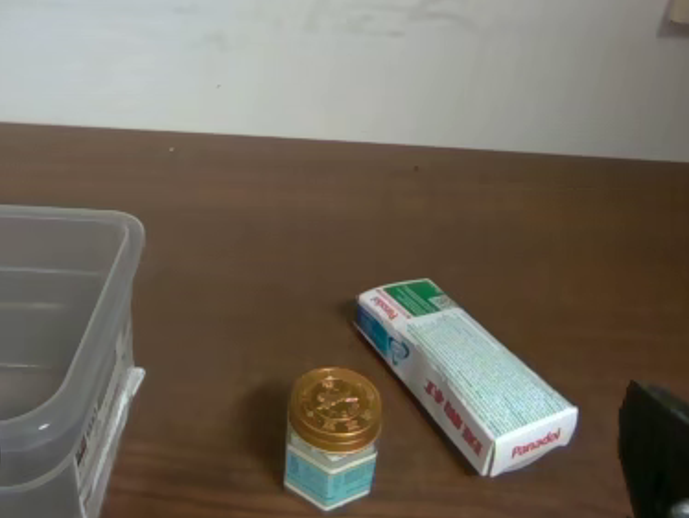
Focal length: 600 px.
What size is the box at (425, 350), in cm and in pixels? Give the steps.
Real span ≈ 12.5 cm
Edges: (361, 293), (544, 454)
Span in the image = √((544 − 361)² + (454 − 293)²) = 244 px
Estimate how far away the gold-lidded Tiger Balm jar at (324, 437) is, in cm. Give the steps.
Real span ≈ 3.7 cm
Edges: (288, 435), (376, 441)
Span in the image = √((376 − 288)² + (441 − 435)²) = 88 px
Distance = focal length × real span ÷ span in the image = 600 × 3.7 ÷ 88 = 25.2 cm
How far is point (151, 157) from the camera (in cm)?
57.1
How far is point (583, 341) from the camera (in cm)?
37.2
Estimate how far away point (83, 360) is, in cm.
20.5
